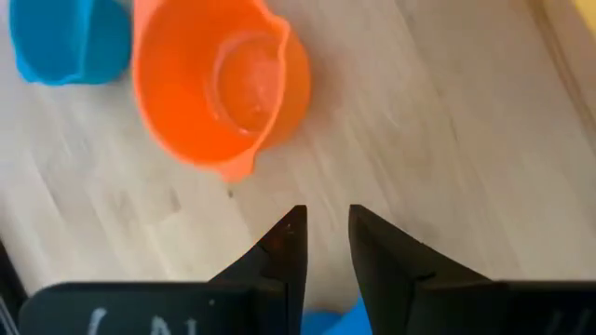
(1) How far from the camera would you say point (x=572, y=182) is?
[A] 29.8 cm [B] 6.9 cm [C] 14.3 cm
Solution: [C] 14.3 cm
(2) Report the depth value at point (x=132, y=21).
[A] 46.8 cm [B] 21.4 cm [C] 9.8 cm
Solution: [B] 21.4 cm
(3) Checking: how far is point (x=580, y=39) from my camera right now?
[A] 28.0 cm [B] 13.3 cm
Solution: [B] 13.3 cm
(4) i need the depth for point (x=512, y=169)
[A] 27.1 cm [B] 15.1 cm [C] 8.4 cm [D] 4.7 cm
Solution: [B] 15.1 cm
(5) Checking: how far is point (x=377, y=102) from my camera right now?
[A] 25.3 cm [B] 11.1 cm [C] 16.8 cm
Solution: [C] 16.8 cm
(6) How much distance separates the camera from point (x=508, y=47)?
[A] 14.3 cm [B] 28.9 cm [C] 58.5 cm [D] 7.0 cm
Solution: [A] 14.3 cm
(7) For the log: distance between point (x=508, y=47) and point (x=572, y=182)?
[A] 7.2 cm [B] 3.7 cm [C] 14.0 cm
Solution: [A] 7.2 cm
